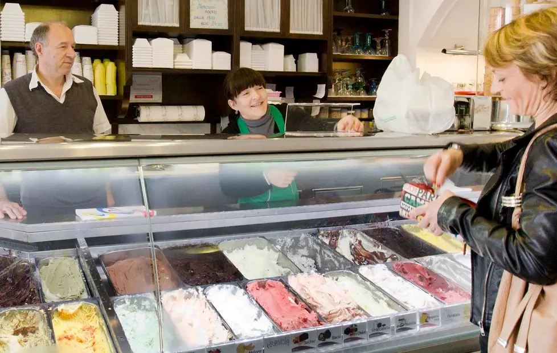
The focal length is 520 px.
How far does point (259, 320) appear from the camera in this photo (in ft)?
5.58

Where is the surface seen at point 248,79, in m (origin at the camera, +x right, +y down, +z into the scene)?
(-0.17, -0.56, 3.03)

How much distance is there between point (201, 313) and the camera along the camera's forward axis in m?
1.72

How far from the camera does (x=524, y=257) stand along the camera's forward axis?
1.03 meters

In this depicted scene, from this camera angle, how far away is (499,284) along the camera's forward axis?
48.4 inches

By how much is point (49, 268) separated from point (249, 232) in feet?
2.51

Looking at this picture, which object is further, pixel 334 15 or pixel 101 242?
pixel 334 15

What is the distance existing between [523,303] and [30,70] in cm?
419

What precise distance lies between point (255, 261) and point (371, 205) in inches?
20.6

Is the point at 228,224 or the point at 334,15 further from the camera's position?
the point at 334,15

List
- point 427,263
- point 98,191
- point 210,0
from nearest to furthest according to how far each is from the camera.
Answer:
point 98,191, point 427,263, point 210,0

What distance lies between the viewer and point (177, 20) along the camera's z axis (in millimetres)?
4562

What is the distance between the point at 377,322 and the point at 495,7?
69.7 inches

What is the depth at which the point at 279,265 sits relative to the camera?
6.91 feet

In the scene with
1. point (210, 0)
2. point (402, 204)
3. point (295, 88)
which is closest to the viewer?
point (402, 204)

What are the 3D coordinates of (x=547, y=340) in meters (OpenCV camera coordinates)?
(0.55, 0.34, 1.08)

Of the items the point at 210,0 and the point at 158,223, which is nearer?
the point at 158,223

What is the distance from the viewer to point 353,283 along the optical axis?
2008 millimetres

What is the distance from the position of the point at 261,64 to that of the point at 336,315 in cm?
355

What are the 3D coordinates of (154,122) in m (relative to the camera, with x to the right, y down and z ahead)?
(-1.13, -0.50, 4.80)

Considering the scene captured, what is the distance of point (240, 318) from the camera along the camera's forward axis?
1.72 metres

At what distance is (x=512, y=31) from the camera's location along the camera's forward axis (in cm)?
111

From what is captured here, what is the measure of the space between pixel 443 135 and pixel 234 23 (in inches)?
119
